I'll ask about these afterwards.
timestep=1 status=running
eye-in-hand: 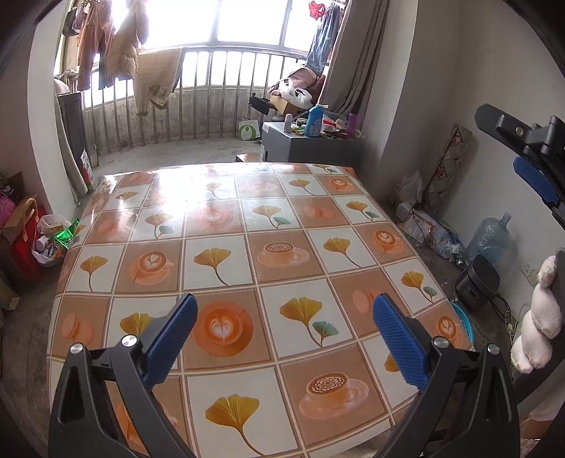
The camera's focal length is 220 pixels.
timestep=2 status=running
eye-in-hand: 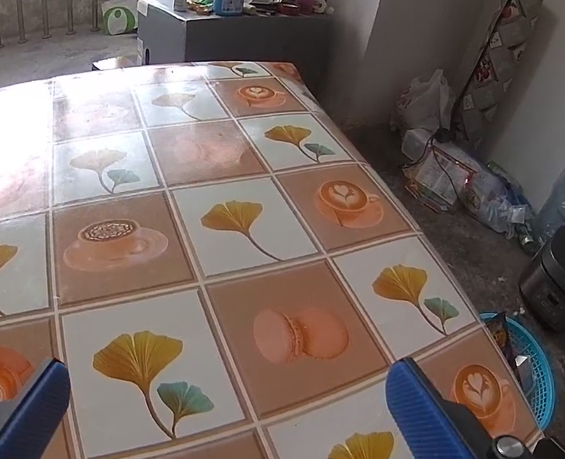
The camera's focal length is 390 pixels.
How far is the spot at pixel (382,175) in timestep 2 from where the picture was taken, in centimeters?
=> 129.1 centimetres
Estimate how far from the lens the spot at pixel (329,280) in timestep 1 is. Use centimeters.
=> 29.0 centimetres
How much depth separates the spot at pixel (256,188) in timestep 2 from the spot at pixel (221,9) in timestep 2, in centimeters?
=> 63.9 centimetres
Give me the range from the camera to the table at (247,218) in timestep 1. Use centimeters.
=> 36.2 centimetres
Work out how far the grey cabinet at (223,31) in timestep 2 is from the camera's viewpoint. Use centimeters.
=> 100.2 centimetres
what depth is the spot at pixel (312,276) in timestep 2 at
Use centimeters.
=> 27.8 centimetres
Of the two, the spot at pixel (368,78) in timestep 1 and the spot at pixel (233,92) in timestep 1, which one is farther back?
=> the spot at pixel (233,92) in timestep 1
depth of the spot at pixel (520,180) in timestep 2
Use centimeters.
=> 142.8 centimetres
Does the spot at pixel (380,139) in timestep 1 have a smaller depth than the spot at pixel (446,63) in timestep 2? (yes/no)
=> yes
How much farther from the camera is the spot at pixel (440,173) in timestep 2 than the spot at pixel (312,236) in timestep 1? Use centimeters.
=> 91.1 centimetres
